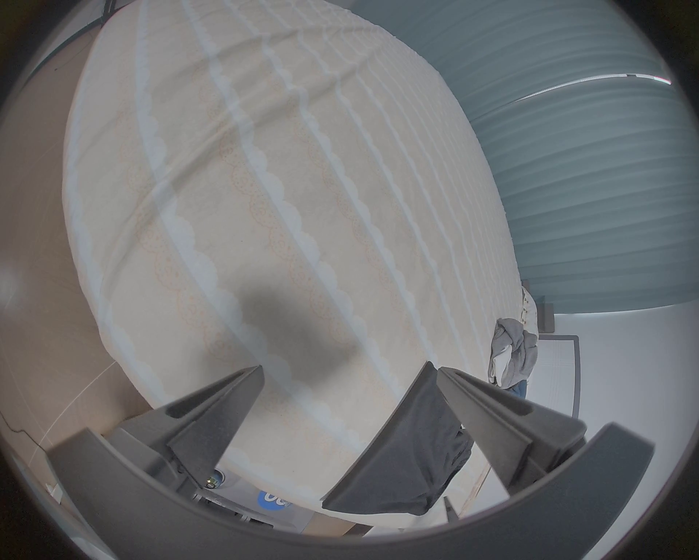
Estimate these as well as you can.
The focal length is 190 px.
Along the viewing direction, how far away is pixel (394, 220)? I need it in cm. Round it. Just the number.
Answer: 22
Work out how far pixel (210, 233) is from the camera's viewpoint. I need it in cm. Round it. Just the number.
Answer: 11
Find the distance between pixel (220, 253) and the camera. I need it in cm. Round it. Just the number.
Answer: 11
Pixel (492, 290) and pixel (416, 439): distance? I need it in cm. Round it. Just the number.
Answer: 48
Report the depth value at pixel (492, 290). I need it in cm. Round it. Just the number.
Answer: 48
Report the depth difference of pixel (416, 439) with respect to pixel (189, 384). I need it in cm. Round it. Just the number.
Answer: 12
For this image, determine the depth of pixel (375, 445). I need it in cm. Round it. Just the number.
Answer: 17
